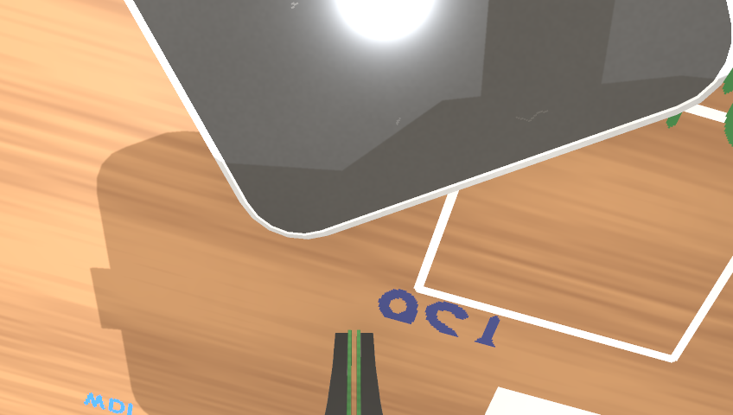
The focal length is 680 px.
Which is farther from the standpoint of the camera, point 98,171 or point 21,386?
point 21,386

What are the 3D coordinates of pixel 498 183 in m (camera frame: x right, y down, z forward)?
(0.021, -0.004, 0.106)

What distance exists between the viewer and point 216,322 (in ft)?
0.408

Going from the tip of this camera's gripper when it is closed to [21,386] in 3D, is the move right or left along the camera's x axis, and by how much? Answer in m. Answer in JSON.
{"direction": "left", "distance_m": 0.067}

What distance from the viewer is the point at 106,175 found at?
11.2cm

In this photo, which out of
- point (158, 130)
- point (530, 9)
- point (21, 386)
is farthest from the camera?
point (21, 386)

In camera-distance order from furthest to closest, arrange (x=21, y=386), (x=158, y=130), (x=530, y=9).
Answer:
(x=21, y=386), (x=158, y=130), (x=530, y=9)

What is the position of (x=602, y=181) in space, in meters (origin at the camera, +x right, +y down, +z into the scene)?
(0.036, -0.004, 0.105)

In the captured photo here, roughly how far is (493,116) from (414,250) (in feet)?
0.098

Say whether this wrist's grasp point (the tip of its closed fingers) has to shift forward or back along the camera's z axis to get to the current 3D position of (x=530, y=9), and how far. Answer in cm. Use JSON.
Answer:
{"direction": "back", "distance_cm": 3.2}

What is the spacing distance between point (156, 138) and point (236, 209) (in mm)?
17

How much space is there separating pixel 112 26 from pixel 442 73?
0.049 meters

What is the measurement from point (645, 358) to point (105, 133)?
9.8 cm

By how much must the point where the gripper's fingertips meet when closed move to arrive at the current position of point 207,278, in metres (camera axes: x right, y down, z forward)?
(-0.026, -0.012, 0.002)

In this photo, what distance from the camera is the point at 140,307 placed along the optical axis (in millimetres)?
125

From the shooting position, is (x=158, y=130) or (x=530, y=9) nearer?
(x=530, y=9)

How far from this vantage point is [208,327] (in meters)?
0.125

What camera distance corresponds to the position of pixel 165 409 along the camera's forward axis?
13.6cm

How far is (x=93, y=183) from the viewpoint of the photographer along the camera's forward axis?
11.3 cm

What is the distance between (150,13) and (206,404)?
7.8 cm

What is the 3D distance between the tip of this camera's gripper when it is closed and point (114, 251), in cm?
4.5

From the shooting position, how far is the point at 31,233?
0.119m

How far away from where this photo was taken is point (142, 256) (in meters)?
0.119

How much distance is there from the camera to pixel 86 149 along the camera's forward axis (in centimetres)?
11.1

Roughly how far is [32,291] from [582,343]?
9.9cm

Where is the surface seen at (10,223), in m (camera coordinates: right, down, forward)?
(-0.062, 0.003, 0.119)
